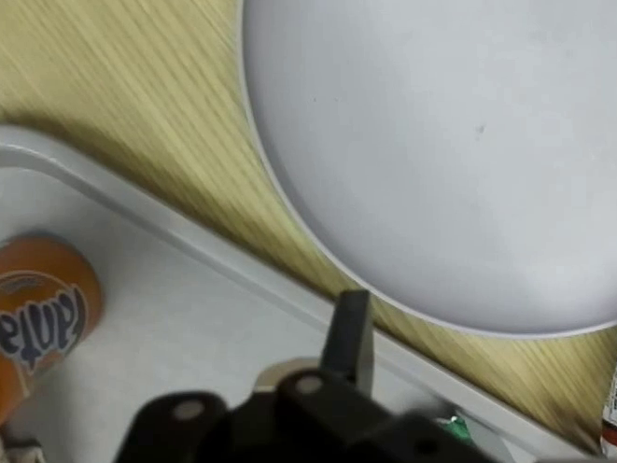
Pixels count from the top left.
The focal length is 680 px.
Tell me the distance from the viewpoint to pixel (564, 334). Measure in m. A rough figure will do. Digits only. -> 0.31
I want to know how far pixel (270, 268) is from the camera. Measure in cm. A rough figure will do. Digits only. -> 31
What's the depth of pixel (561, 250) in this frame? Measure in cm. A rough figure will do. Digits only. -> 32
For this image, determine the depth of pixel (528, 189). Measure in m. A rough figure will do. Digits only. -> 0.31
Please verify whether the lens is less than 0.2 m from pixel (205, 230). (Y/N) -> N
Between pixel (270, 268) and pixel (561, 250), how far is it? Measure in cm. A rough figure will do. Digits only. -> 14
